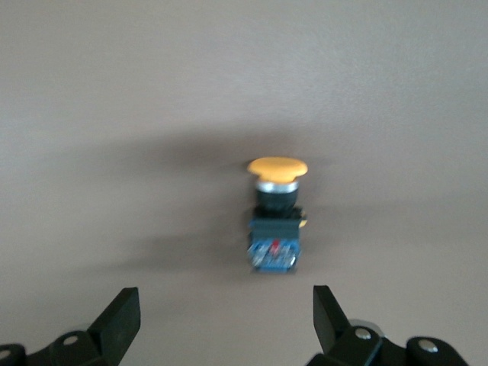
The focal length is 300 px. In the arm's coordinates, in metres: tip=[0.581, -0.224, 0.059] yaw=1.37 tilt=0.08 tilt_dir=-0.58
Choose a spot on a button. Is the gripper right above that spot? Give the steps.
Button: at (276, 216)
Where the gripper would land: (234, 240)
Gap right in the image ≈ 0.032 m
Gap up in the image ≈ 0.027 m
Image right, in the arm's axes = (cos(yaw), sin(yaw)) = (cos(1.37), sin(1.37)) = (0.199, 0.980)
Image up, in the arm's axes = (-sin(yaw), cos(yaw)) = (-0.980, 0.199)
Move = gap right × image right + gap up × image up = 0.032 × (0.199, 0.980) + 0.027 × (-0.980, 0.199) = (-0.020, 0.037) m
Target = tip + move = (0.581, -0.224) + (-0.020, 0.037) = (0.561, -0.187) m
Length of the move = √((-0.020)² + 0.037²) = 0.042 m
Lined up (within 0.02 m)? 0.042 ≥ 0.02, so no
